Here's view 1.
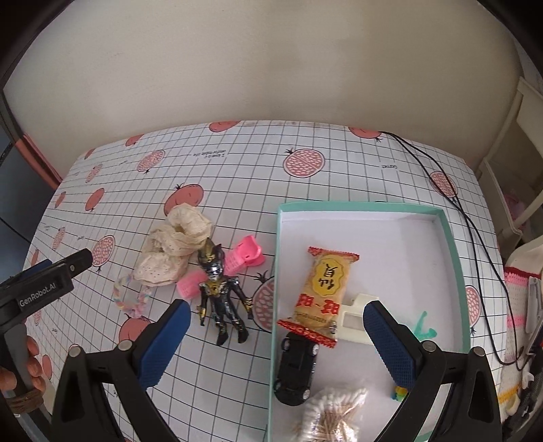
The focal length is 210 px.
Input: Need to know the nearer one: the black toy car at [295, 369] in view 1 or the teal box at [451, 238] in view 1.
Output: black toy car
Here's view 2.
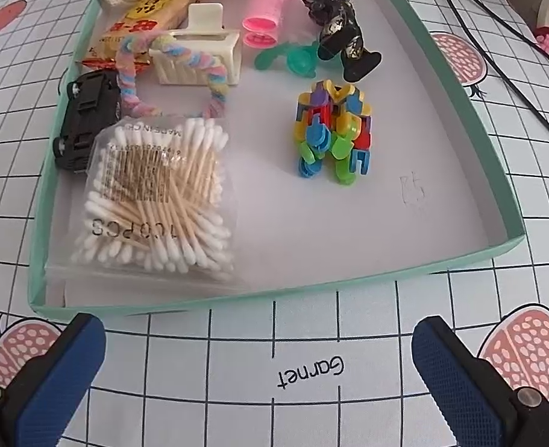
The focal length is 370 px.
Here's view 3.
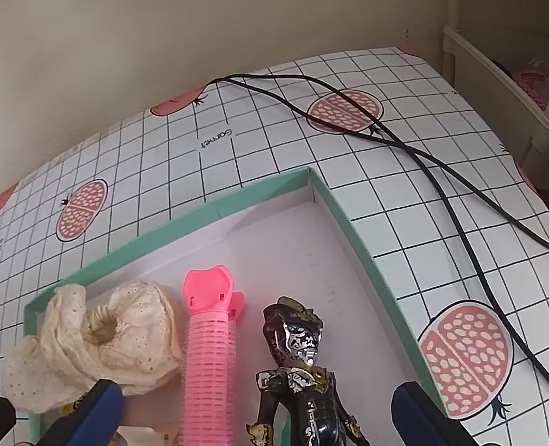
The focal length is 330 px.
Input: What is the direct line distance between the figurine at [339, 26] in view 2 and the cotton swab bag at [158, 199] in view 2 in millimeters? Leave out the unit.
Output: 140
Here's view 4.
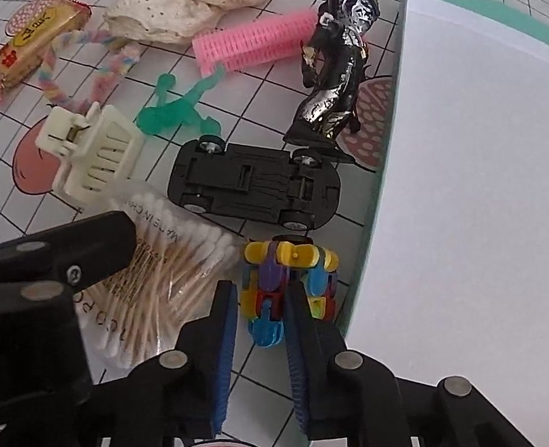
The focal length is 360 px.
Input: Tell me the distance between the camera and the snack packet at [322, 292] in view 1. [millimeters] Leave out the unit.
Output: 186
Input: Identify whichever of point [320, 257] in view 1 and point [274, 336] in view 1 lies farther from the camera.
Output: point [320, 257] in view 1
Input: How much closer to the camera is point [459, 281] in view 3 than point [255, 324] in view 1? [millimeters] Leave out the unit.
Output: 44
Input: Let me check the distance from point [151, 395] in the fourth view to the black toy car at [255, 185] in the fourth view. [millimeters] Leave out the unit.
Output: 105
